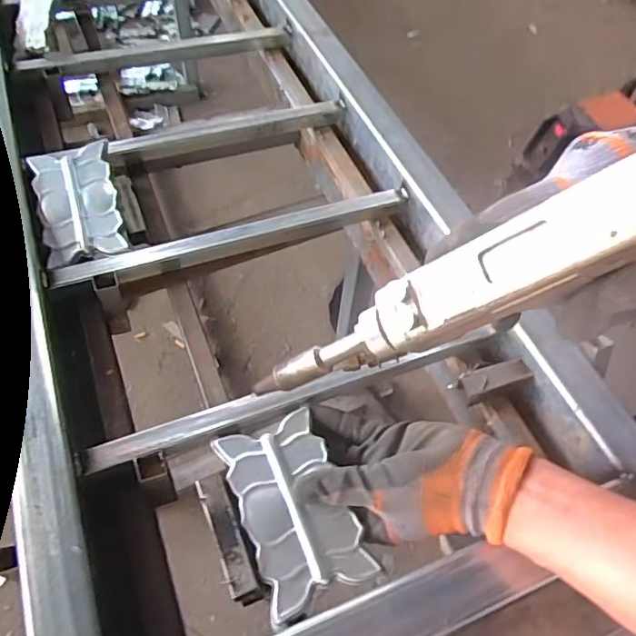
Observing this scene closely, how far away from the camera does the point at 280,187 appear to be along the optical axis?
1618 millimetres

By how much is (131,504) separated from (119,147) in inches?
15.06

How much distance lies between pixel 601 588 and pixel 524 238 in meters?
0.21

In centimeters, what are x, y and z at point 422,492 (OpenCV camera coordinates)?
(6.9, 11.5, 36.0)

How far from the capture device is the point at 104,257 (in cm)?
51.6

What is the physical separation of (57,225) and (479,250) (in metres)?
0.44

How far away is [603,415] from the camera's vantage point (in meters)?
0.43

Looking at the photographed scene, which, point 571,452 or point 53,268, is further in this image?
point 53,268

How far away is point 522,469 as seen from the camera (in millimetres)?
355

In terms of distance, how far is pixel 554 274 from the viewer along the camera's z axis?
0.744ft

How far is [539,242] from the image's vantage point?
23.1cm

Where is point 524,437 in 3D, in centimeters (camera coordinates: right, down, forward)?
(17.3, 10.0, 45.8)

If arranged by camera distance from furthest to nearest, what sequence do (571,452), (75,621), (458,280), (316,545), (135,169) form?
(135,169) → (571,452) → (316,545) → (75,621) → (458,280)

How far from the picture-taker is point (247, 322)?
58.66 inches

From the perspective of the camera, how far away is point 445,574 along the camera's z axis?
1.157 feet

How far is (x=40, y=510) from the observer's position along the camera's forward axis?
363 millimetres

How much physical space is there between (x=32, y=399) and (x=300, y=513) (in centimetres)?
21.4

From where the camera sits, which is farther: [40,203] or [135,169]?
[135,169]

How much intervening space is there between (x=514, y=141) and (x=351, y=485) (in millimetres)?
1859

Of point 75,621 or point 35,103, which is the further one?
point 35,103

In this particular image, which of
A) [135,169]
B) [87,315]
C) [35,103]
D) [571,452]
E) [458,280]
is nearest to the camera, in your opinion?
[458,280]

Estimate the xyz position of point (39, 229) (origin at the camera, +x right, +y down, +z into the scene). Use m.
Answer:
(-0.269, -0.086, 0.531)

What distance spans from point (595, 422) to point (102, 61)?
0.69 metres
